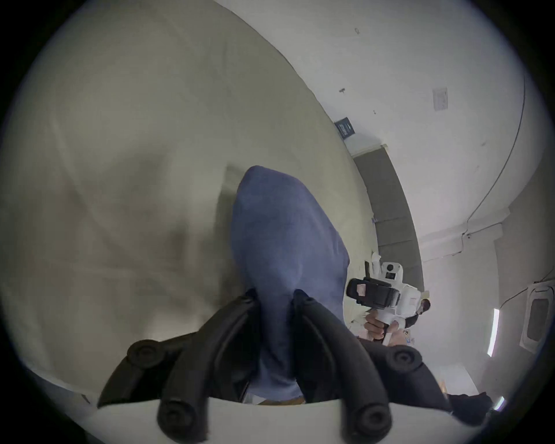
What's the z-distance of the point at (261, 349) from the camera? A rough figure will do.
8 centimeters
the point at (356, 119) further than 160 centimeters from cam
no
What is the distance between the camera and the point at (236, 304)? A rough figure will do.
8 centimeters
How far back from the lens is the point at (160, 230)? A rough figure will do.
10 centimeters
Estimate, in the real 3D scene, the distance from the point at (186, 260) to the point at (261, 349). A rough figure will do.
9 centimeters
